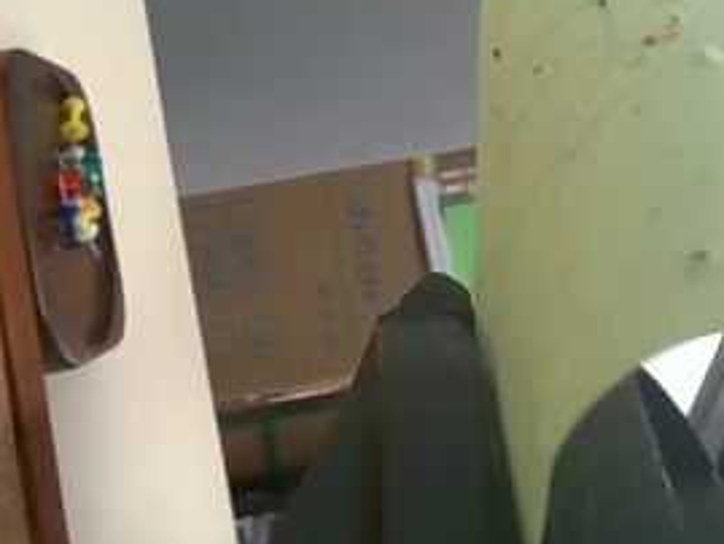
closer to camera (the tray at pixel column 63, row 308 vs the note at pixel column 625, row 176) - The note
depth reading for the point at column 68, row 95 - 33.3 cm
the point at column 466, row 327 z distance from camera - 7.5 cm
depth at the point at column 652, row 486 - 6.4 cm
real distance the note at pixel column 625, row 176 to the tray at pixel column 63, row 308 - 24.7 cm
